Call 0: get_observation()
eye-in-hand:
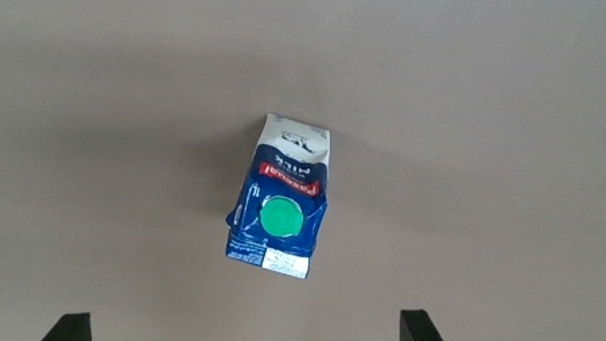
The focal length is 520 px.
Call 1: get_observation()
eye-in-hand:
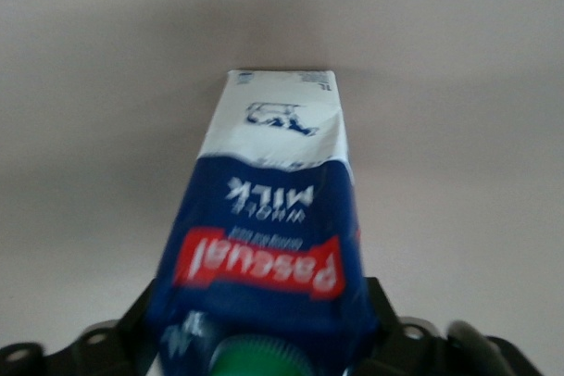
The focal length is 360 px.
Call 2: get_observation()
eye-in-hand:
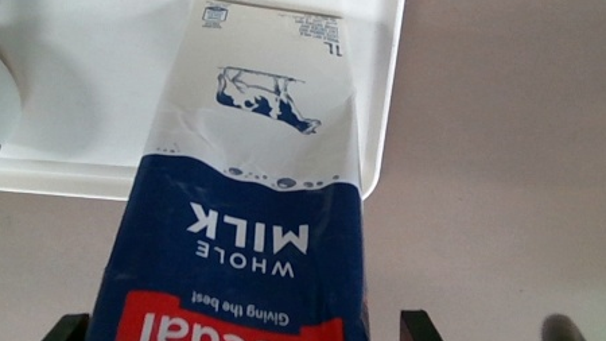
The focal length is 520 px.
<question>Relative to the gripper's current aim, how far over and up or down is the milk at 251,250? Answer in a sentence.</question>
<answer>Shift 2 mm right and 28 mm up.</answer>
